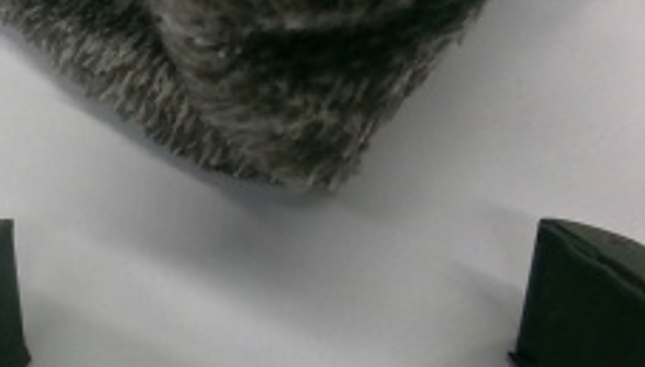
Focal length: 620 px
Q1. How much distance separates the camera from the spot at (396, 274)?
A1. about 115 millimeters

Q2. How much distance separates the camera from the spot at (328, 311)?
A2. about 109 millimeters

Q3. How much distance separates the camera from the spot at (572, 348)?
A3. about 85 millimeters

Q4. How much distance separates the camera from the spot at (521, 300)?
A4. about 116 millimeters

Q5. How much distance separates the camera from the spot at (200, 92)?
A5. about 83 millimeters

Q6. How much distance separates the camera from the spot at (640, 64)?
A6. about 148 millimeters

